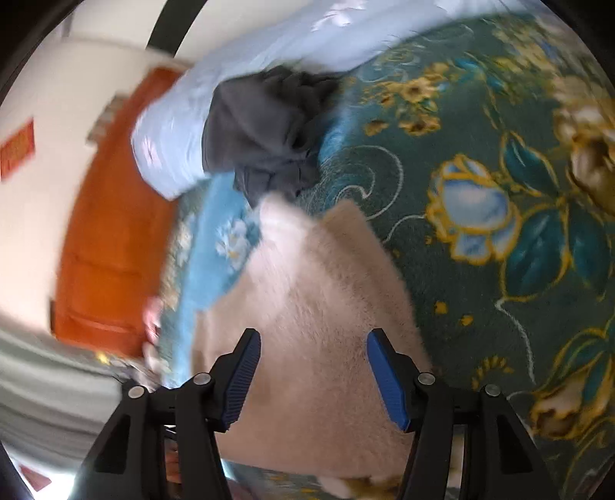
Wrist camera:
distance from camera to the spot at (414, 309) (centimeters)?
14.9 cm
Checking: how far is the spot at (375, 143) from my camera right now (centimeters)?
20.7 cm
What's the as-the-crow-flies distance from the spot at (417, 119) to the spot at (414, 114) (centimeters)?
1.0 cm
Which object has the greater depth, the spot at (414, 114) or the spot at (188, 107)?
the spot at (188, 107)
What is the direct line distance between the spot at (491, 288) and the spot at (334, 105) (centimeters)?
29.9 cm
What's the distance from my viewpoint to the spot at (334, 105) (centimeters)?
27.3 cm
